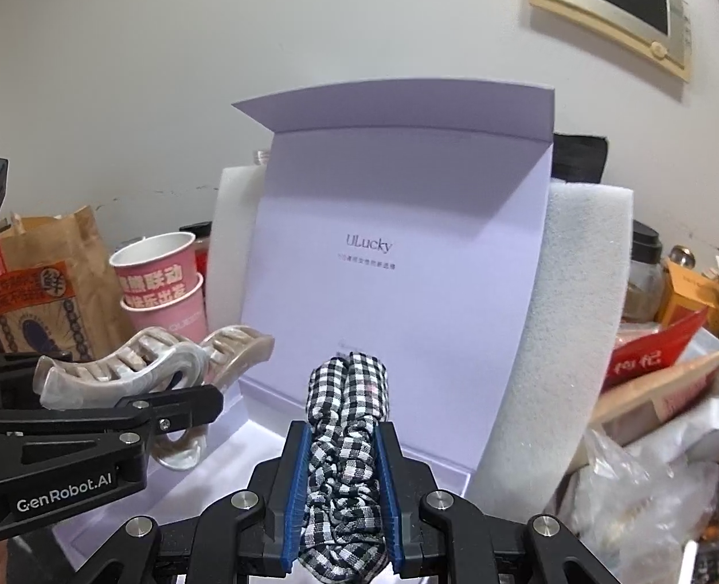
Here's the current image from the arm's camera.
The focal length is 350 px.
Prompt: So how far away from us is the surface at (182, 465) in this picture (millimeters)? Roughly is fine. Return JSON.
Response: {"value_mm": 139}

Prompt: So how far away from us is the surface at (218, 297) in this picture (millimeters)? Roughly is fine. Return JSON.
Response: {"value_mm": 323}

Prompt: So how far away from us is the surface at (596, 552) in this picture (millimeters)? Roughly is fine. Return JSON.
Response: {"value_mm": 127}

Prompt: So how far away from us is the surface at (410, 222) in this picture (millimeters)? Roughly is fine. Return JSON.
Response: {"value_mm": 230}

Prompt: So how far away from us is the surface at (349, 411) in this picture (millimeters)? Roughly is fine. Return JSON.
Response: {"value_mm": 123}

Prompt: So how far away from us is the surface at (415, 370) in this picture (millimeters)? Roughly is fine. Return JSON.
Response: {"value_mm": 228}

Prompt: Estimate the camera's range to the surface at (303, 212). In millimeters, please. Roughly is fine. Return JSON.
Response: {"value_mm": 270}

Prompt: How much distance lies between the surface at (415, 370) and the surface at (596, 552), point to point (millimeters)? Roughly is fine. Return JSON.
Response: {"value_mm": 172}

